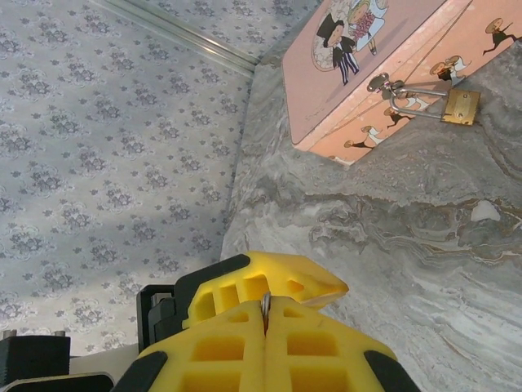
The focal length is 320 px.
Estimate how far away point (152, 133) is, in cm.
70.4
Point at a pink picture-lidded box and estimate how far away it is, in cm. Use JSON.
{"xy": [430, 44], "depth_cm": 26.4}
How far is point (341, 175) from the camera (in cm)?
42.1
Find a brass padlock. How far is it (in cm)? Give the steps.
Pixel: (461, 109)
Opposite edges: (367, 88), (477, 110)
Span in the image = √((477 - 367)² + (110 - 88)²) = 112 px
Actual span ≈ 9.6 cm
Distance = focal length × actual span / span in the image = 320 × 9.6 / 112 = 27.4 cm
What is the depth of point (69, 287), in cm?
59.1
